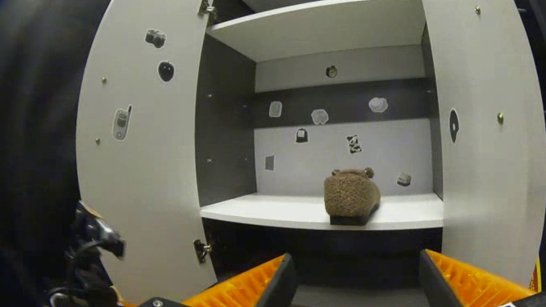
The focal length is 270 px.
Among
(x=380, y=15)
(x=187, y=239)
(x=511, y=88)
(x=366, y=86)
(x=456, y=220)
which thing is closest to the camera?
(x=511, y=88)

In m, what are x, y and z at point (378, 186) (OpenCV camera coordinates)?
(0.265, 0.099, 0.624)

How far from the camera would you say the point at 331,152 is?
673mm

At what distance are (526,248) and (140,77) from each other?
0.51 metres

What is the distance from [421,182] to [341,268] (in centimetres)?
32.0

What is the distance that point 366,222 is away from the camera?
1.205ft

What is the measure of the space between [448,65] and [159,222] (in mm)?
524

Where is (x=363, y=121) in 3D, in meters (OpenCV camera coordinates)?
(0.230, -0.092, 0.633)

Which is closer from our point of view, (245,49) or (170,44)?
(170,44)

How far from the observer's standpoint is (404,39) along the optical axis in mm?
526

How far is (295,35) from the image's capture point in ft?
1.82

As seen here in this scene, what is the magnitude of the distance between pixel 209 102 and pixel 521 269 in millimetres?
603

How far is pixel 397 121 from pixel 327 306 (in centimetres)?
51.9

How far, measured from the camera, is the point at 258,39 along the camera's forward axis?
580 mm

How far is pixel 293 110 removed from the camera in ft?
2.34

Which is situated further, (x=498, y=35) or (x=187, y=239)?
(x=187, y=239)

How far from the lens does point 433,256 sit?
0.392ft

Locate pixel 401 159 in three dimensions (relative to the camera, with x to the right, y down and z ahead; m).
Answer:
(0.318, 0.020, 0.595)

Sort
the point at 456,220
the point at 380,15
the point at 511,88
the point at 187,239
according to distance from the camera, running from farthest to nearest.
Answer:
1. the point at 187,239
2. the point at 380,15
3. the point at 456,220
4. the point at 511,88

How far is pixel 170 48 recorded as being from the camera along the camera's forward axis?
1.414ft

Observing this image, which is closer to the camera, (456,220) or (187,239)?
(456,220)

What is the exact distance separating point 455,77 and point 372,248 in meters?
0.55

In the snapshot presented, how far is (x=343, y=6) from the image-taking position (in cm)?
39.6
